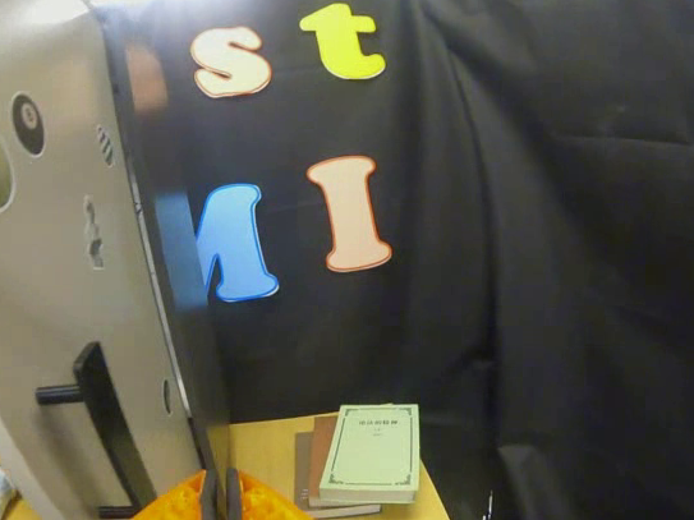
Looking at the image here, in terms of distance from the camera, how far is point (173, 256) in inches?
18.31

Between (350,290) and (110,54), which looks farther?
(350,290)

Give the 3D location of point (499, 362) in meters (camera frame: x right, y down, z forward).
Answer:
(0.381, 0.257, 0.918)

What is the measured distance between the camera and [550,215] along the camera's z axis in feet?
2.620

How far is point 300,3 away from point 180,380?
1050 mm

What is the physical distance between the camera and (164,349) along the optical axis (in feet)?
1.390

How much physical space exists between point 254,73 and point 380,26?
0.385 meters

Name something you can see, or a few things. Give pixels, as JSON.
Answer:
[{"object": "black handle", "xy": [107, 429]}]

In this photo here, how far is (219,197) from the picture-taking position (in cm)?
87.8

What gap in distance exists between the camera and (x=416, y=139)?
0.989 metres

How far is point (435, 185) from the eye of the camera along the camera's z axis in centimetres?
98.3

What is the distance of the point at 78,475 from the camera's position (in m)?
0.145

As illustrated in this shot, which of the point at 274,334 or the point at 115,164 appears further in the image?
the point at 274,334

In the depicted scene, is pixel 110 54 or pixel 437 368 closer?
pixel 110 54

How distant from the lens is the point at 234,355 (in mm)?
964

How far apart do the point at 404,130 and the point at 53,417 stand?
39.22 inches

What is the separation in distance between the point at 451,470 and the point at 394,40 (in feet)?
4.409

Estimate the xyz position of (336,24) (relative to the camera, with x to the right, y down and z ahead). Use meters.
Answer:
(0.031, -0.697, 0.920)
